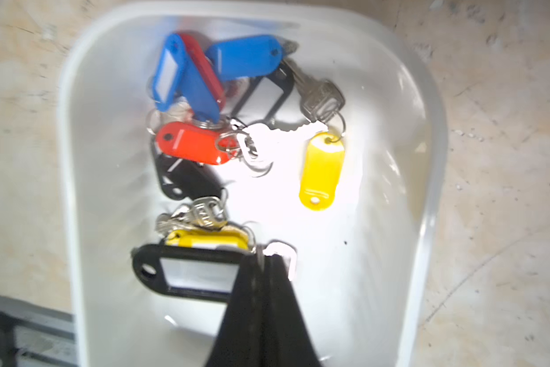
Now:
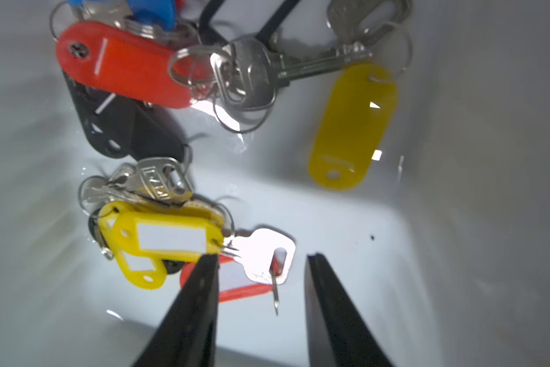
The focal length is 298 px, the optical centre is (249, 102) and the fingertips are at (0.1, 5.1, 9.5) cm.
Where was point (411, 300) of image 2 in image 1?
[370, 281]
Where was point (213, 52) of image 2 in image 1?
[239, 132]
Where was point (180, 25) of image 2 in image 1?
[221, 120]
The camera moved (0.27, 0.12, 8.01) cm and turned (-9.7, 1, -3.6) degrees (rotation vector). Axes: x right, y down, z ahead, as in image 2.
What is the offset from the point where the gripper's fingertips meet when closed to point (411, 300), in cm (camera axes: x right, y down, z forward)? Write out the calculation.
Same point in image 1: (370, 281)
Lens distortion: small
Without the rotation = (370, 281) rotated by (9.7, -1, 3.6) degrees = (345, 224)
Shift in y = 224 - 300 = -76 px
Pixels from centre = 224 - 102 = 122 px
Depth = (focal length * move down - pixels from centre * move ahead) / shift = (298 * 0.12 - 122 * 8.01) / (-76) = (35.76 - 977.22) / (-76) = -941.46 / (-76) = 12.4 cm
Right of the camera: about 6.7 cm
Down from the camera: about 7.7 cm
From the fingertips = (right, down, depth) - fingertips = (6.7, 7.7, 12.4) - (0.1, 5.1, 9.5) = (6.6, 2.6, 2.9) cm
Would closing now pinch that exact spot? no
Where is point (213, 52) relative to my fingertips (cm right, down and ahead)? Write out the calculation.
Same point in image 1: (239, 132)
Lens distortion: small, but non-square pixels can throw off triangulation
Estimated depth: about 10.0 cm
Right of the camera = (x - centre x) * depth / focal length = (213 - 249) * 10.0 / 298 = -1.2 cm
Down from the camera = (y - centre y) * depth / focal length = (52 - 102) * 10.0 / 298 = -1.7 cm
From the fingertips = (right, down, depth) - fingertips = (-1.2, -1.7, 10.0) - (0.1, 5.1, 9.5) = (-1.3, -6.8, 0.5) cm
Would closing now pinch that exact spot? no
